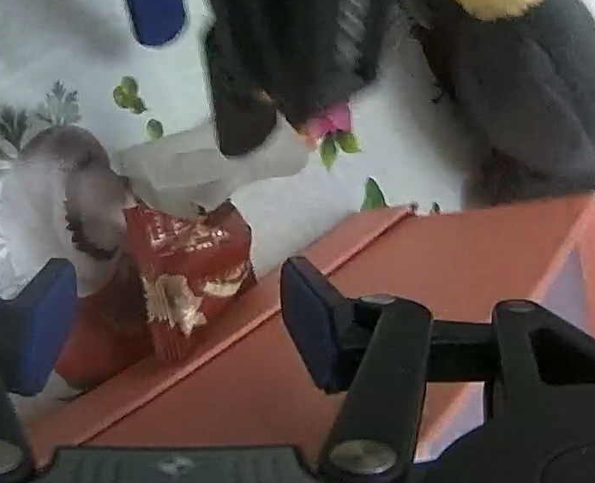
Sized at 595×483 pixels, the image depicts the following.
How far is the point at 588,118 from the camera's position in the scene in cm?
30.9

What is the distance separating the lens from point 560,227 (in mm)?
231

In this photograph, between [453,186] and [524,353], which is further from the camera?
[453,186]

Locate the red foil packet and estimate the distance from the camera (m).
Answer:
(190,278), 0.217 m

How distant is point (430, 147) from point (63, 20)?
0.722 ft

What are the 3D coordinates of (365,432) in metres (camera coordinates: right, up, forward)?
(0.008, -0.021, 0.068)

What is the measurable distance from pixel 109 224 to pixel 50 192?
0.025 metres

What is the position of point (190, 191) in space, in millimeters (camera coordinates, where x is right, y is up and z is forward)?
(-36, 17, 215)

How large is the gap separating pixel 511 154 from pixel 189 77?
202 millimetres

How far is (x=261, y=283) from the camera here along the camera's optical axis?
249mm

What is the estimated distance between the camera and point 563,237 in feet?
0.736

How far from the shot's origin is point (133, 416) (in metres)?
0.185

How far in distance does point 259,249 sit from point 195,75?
78 millimetres

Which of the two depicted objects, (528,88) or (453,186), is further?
(453,186)

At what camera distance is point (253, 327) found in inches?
8.62

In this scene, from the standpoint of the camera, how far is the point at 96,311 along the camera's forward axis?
8.43 inches

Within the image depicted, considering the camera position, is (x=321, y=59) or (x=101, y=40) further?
(x=101, y=40)

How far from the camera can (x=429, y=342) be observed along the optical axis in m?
0.092
